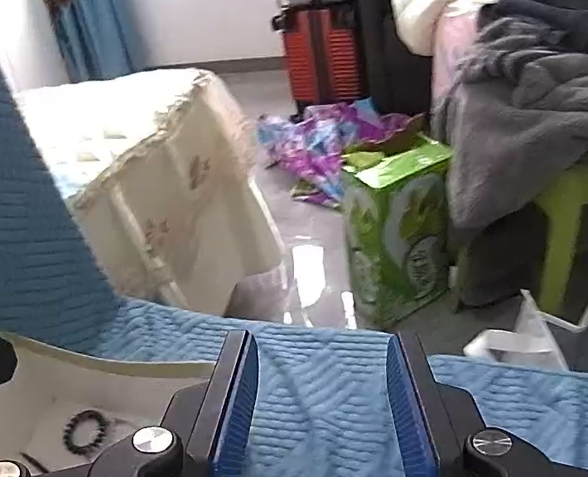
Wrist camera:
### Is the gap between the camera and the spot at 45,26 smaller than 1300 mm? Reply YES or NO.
NO

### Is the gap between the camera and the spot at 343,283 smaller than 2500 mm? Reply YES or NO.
YES

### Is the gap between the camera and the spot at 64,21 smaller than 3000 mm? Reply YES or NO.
YES

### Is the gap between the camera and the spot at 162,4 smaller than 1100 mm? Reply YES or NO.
NO

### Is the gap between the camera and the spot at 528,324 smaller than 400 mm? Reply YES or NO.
NO

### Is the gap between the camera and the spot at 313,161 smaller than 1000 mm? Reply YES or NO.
NO

